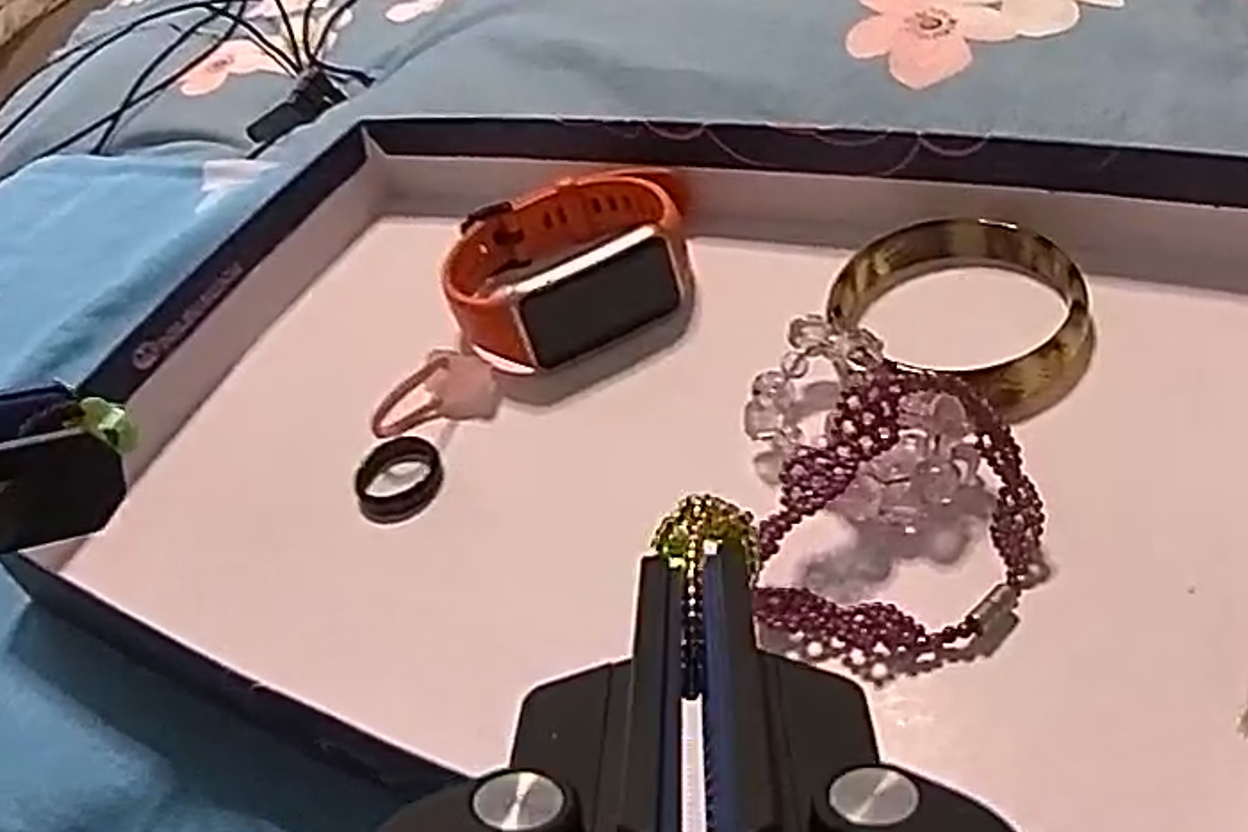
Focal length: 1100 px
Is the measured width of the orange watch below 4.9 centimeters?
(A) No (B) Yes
A

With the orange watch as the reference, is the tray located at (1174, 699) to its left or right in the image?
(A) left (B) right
B

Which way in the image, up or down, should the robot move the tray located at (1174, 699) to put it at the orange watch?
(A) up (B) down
A

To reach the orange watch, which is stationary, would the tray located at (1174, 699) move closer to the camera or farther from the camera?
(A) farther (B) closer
A

